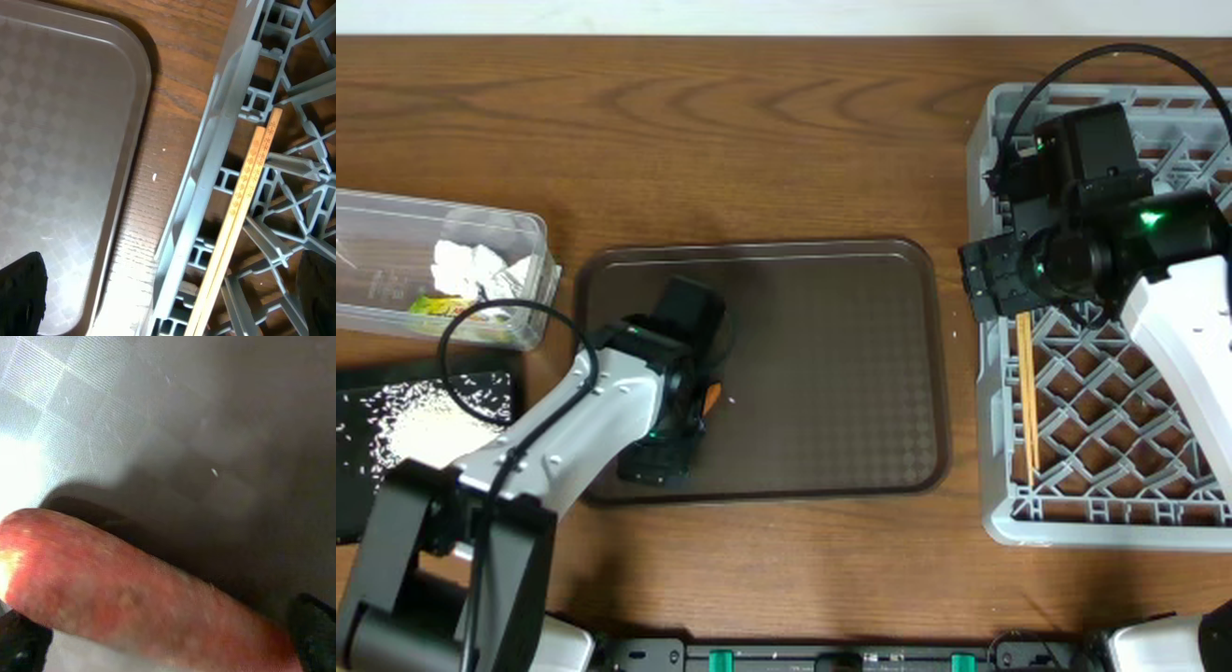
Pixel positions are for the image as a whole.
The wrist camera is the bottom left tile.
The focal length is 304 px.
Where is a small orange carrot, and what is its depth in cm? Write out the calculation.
Pixel: (118, 593)
Edges: (123, 650), (164, 562)
Apparent size = √((164 - 123)² + (650 - 562)²) = 97 px
Actual size ≈ 2.5 cm
Depth = focal length × actual size / apparent size = 304 × 2.5 / 97 = 7.8 cm
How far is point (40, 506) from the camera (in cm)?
9.0
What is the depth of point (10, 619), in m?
0.078
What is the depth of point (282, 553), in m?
0.095
